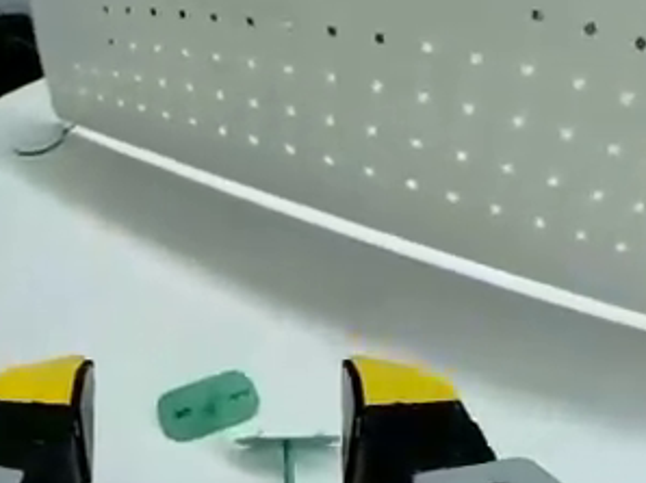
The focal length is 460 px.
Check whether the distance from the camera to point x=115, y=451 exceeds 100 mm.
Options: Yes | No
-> Yes
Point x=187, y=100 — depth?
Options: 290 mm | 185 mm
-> 290 mm
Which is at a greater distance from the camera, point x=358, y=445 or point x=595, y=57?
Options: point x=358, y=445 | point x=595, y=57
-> point x=595, y=57
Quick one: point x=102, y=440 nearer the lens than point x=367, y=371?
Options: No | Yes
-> No
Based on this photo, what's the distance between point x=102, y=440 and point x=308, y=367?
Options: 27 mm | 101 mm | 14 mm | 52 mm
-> 101 mm
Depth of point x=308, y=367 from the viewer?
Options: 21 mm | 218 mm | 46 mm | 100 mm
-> 218 mm
